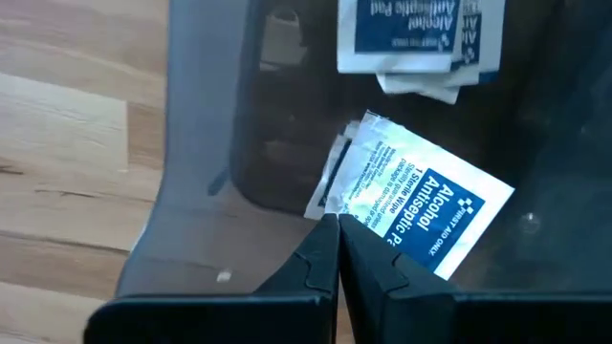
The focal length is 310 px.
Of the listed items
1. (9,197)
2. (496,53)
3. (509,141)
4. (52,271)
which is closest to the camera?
(496,53)

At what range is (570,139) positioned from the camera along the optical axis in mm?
146

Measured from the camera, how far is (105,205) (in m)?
0.171

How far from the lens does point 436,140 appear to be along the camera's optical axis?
0.147m

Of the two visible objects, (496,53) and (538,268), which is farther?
(538,268)

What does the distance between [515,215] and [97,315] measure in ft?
0.604

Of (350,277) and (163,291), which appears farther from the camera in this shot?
(163,291)

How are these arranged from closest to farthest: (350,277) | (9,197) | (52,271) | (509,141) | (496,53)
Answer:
(350,277) < (496,53) < (509,141) < (9,197) < (52,271)

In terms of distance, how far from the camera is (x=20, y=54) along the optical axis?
0.458 feet

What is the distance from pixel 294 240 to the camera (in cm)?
17.6

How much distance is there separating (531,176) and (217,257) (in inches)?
6.88

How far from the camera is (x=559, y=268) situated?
176 millimetres

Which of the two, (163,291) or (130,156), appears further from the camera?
(163,291)

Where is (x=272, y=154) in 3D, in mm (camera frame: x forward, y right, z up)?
(153, -20, 10)

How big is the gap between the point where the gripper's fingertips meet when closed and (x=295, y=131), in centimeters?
5.8

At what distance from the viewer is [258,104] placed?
144 millimetres

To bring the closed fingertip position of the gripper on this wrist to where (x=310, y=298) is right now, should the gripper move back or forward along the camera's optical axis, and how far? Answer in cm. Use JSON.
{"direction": "back", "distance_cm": 7.4}

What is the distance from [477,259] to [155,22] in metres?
0.202

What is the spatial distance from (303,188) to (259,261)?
57 mm

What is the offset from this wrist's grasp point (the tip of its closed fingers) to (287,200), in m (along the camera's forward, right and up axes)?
(0.054, -0.024, 0.005)

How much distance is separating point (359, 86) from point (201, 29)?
73mm

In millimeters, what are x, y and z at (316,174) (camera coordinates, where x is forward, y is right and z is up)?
(157, 2, 0)

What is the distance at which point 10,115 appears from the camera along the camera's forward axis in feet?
0.495

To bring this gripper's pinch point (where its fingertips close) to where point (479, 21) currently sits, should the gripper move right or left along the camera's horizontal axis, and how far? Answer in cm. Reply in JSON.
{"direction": "right", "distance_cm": 5.4}

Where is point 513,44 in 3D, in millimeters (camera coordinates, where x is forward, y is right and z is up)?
(129, 85, 54)

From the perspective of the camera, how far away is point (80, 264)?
0.616 ft

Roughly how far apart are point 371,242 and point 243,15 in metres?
0.108
